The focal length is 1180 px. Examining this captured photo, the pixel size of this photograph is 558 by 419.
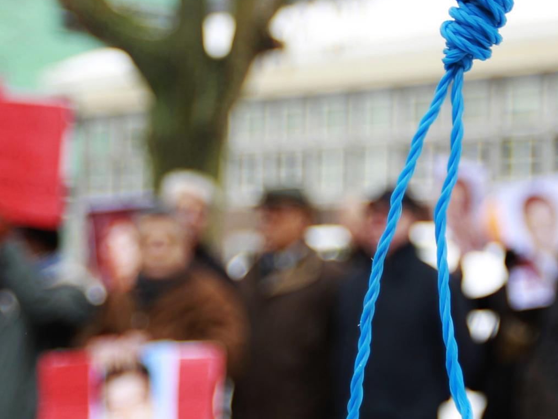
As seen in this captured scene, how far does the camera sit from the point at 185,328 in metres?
4.47

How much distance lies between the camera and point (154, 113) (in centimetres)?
899

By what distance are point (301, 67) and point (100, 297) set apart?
21.2 meters

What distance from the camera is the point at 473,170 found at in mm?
6151

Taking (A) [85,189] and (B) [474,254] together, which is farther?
(A) [85,189]

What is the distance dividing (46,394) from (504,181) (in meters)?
19.8

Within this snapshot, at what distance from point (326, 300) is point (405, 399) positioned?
0.72 metres

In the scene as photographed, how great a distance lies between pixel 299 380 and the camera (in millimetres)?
5031

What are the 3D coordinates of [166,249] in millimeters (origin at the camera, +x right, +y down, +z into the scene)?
(-420, 154, 4549)

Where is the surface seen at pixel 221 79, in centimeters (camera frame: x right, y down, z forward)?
(-42, -95, 891)

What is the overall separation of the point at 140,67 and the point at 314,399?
451 centimetres

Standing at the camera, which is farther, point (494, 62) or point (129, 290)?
point (494, 62)

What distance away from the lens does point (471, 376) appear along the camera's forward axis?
17.2ft

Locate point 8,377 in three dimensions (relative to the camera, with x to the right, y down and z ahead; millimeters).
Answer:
(-1031, 650, 4669)

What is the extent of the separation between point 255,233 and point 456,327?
71.9ft

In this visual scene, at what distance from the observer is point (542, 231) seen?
552 centimetres

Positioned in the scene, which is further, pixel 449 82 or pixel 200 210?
pixel 200 210

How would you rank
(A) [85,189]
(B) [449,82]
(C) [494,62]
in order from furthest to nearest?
(A) [85,189] > (C) [494,62] > (B) [449,82]

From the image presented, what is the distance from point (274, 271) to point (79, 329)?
1.01 meters

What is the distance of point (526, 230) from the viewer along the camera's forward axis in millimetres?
5556

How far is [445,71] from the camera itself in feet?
3.45

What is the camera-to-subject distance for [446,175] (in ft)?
2.99

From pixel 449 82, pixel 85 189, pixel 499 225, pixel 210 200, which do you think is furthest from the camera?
pixel 85 189
